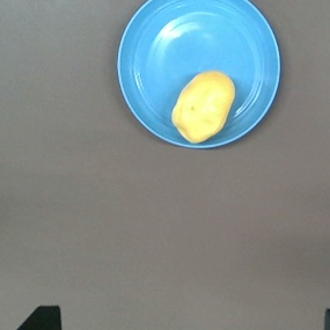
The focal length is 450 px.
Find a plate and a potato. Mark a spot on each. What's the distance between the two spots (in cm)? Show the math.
Plate: at (152, 37), depth ≈ 55.9 cm
Potato: at (202, 105), depth ≈ 53.1 cm
Gap in the image plane ≈ 10.9 cm
Depth gap = 55.9 − 53.1 = 2.8 cm
Total distance = √(gap in the image plane² + depth gap²) = √(10.9² + 2.8²) = 11.3 cm
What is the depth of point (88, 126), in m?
0.591
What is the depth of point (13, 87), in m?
0.581
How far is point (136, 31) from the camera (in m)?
0.548
